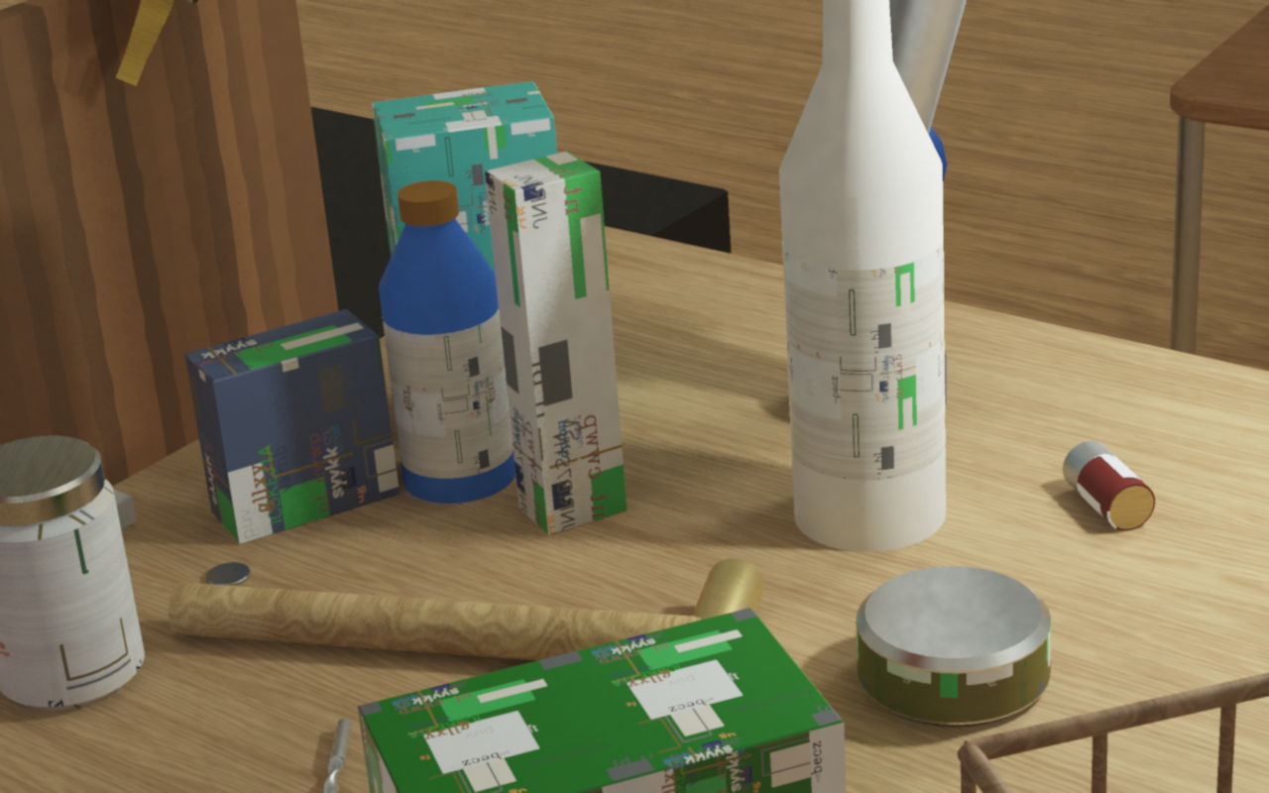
the box seen at (293, 424) or the can seen at (954, 645) farther away: box
the coin seen at (228, 574) range from camera (centimetres): 116.0
the hammer seen at (437, 619) to the coin seen at (228, 574) dist (centimetres): 14.5
closest to lens, the hammer seen at (437, 619) or the surface at (5, 227): hammer seen at (437, 619)
camera-to-surface at (157, 270) distance (centimetres): 160.8
Euclidean the box seen at (293, 424)–the surface at (5, 227) (centimetres): 40.9
depth reading for the surface at (408, 748) (centimetres): 90.2
the surface at (136, 82) depth beyond the surface at (288, 326) (centimetres): 27.4
